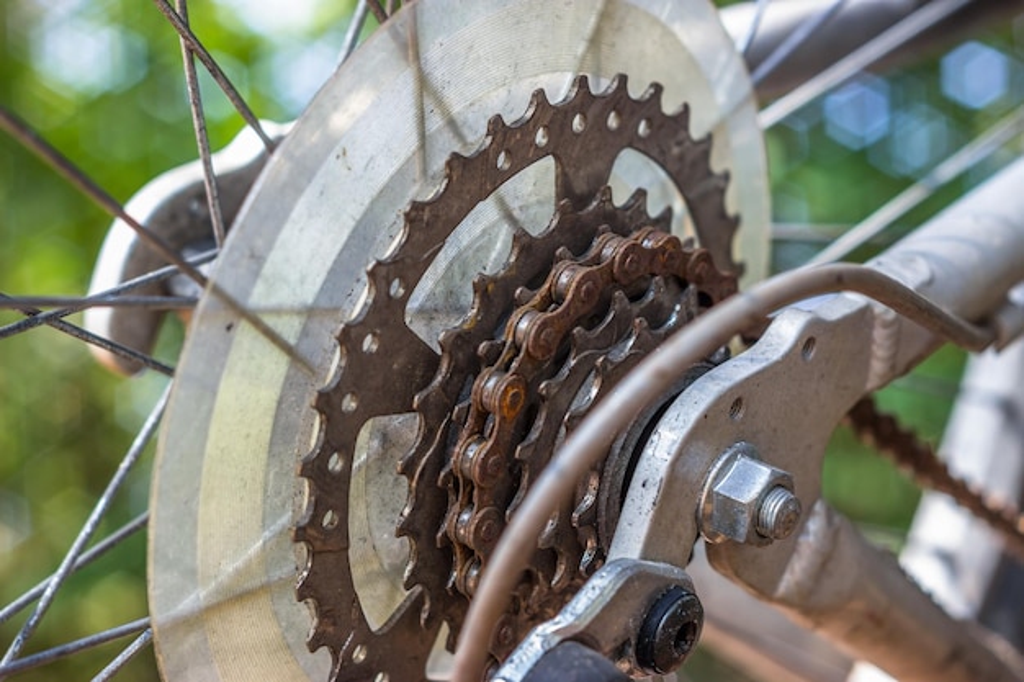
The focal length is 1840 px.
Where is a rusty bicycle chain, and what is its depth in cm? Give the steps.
Location: (527, 380)
Edge pixels: (458, 586), (648, 226)
Size in pixels = √((648 - 458)² + (586 - 226)²) = 407 px
Real size ≈ 7.2 cm
Depth = focal length × real size / size in pixels = 1840 × 7.2 / 407 = 32.6 cm
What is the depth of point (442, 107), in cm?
33.5
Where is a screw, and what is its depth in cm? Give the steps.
Location: (669, 632)
Edge pixels: (650, 671), (687, 591)
Size in pixels = √((687 - 650)² + (671 - 591)²) = 88 px
Real size ≈ 1.5 cm
Depth = focal length × real size / size in pixels = 1840 × 1.5 / 88 = 31.4 cm
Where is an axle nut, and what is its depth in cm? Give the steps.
Location: (748, 501)
Edge pixels: (709, 480), (797, 525)
Size in pixels = √((797 - 709)² + (525 - 480)²) = 99 px
Real size ≈ 1.8 cm
Depth = focal length × real size / size in pixels = 1840 × 1.8 / 99 = 33.5 cm
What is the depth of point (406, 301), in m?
0.321
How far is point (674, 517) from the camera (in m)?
0.324
